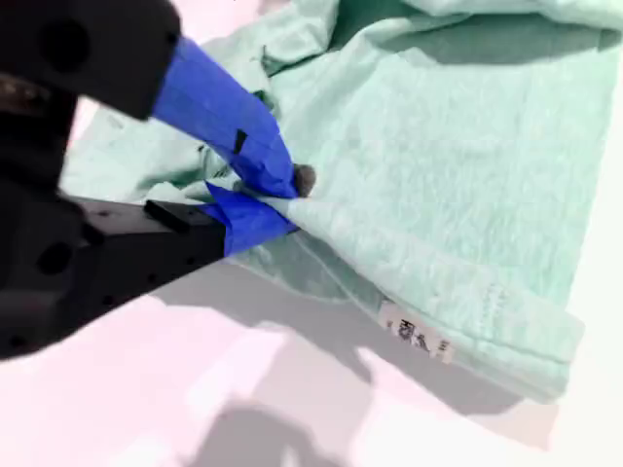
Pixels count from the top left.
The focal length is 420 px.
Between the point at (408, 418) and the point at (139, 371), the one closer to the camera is the point at (408, 418).
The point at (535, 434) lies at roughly 4.4 inches from the camera.
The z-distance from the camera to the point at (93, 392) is 7.1 inches.
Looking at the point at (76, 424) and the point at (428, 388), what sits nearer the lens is the point at (428, 388).
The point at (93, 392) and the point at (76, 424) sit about 0.6 inches from each other.
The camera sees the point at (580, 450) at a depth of 4.2 inches.
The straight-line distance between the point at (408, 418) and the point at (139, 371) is 4.4 inches.
